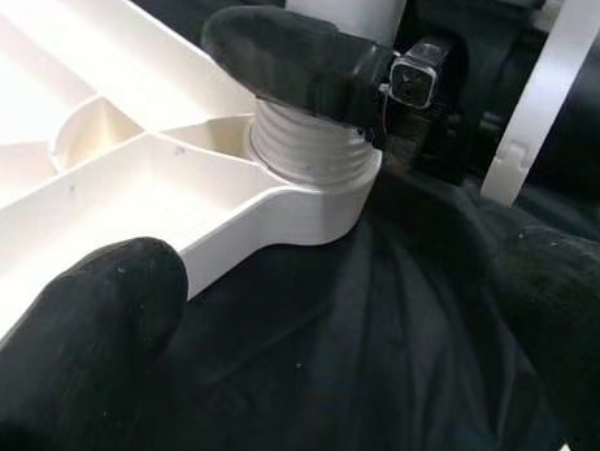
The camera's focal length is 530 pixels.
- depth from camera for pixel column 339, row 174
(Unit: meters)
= 0.187
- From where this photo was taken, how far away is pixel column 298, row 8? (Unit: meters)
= 0.154
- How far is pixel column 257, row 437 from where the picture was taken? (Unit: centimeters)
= 15.3
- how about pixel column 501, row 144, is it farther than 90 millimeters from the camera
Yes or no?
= yes
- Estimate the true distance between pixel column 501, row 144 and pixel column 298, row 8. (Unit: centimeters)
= 7.2
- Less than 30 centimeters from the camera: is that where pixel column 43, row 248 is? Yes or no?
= yes
